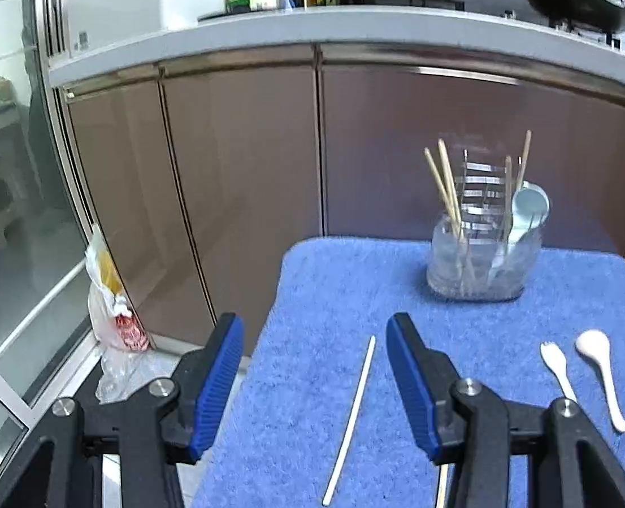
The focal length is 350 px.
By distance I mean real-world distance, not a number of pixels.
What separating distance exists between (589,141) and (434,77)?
0.26 m

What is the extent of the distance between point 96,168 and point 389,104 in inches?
22.39

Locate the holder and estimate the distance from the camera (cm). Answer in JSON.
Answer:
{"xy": [482, 261], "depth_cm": 36.8}

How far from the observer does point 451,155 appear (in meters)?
0.44

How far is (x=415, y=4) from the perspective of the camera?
0.56m

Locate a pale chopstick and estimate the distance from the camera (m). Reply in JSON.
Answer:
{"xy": [350, 420], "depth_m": 0.294}

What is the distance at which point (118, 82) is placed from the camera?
0.47 m

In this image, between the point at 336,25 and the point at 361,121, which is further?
the point at 361,121

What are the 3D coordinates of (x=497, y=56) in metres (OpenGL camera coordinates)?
(0.235, 0.246, -0.340)

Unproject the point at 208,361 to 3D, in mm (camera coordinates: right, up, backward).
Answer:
(-29, -31, -92)

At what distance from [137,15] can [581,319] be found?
786 mm

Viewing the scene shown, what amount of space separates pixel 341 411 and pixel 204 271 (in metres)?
0.46

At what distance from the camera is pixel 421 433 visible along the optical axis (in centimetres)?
7.4

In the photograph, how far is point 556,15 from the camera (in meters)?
0.46

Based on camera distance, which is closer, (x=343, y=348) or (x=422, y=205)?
(x=343, y=348)

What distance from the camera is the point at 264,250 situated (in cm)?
60.6

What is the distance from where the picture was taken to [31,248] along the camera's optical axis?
710mm

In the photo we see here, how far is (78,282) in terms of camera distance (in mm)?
867

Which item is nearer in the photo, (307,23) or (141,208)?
(307,23)
